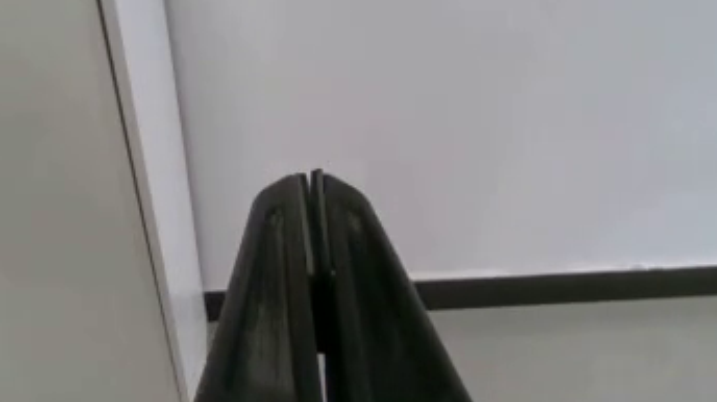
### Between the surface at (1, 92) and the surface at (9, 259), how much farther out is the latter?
14.9 cm

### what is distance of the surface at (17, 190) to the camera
65.4 cm

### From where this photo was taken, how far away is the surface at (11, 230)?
69.2 cm

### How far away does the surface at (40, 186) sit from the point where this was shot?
65.4 cm

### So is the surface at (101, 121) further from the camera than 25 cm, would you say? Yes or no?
yes

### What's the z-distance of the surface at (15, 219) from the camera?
68.1 cm

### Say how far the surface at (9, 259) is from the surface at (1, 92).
23.4 cm

